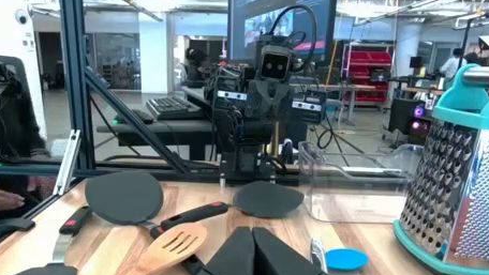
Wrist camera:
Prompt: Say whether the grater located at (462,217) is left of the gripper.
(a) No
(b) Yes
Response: a

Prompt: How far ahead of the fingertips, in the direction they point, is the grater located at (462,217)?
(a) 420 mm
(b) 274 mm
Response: b

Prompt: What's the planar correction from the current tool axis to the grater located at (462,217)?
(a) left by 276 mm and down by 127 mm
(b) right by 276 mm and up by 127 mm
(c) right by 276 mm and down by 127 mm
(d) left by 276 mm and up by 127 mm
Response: c

